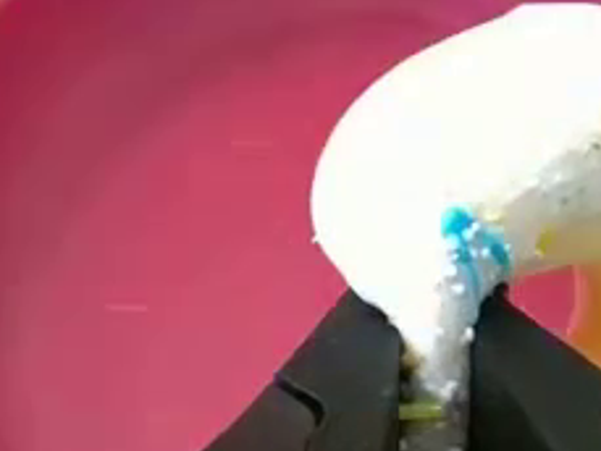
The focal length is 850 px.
- Depth estimate for point column 413, row 95, please. Use cm.
- Estimated at 10.0 centimetres.
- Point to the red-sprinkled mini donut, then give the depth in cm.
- I can't spot any red-sprinkled mini donut.
- Find the cream donut. Give the pixel, then the depth in cm.
- column 594, row 197, 9.5 centimetres
